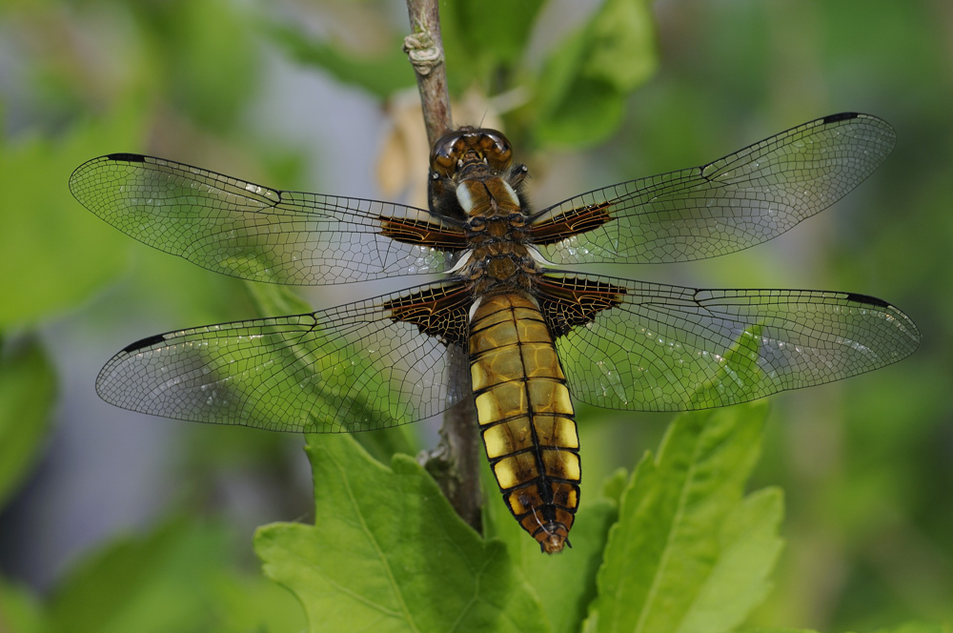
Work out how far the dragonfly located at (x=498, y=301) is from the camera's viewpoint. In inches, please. 4in
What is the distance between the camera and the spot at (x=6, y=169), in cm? 12cm
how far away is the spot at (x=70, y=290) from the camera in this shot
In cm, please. 12cm
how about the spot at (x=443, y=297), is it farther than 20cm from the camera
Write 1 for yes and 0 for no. 0
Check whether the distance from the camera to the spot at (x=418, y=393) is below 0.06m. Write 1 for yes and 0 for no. 0
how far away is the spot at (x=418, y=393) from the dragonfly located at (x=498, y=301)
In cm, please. 1cm
